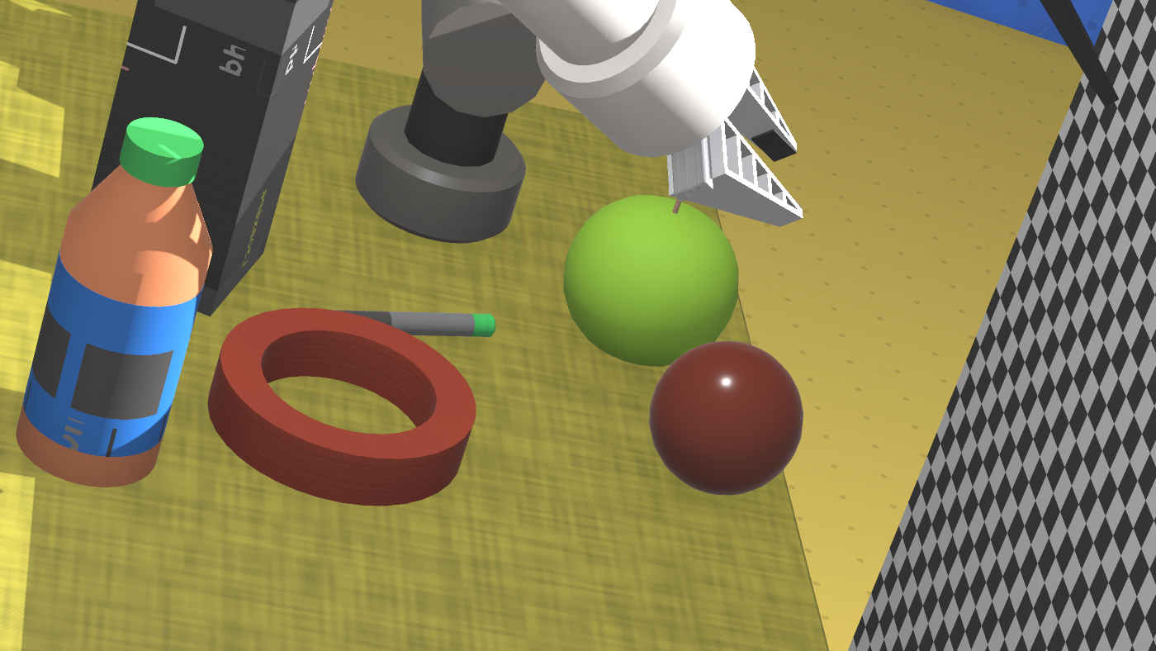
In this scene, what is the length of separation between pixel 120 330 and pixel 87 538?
0.269 feet

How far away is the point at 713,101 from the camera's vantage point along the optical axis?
120.8 centimetres

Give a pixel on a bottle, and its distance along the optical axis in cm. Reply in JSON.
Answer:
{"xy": [119, 314], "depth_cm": 128.6}

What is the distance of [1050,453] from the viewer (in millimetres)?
1703

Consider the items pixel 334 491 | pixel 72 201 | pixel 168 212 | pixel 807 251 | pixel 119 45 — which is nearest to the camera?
pixel 168 212

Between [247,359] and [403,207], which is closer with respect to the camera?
[247,359]

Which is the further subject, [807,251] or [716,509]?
[807,251]

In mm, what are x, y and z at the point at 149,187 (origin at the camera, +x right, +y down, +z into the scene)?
(-164, -53, 1276)

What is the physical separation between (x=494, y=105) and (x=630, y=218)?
9.3cm

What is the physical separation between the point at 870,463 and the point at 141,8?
1.592 meters

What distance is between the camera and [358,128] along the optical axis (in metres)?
1.649

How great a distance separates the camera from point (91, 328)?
1.291m

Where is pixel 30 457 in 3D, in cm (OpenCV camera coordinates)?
(-21.8, 5.2, 133.0)

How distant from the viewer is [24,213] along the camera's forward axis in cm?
149.0

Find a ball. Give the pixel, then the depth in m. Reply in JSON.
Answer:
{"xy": [726, 418], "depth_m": 1.413}

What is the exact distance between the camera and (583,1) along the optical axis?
116.4cm

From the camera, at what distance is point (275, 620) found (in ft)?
4.222

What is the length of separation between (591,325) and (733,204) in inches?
10.16

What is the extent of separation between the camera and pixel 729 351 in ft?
4.690
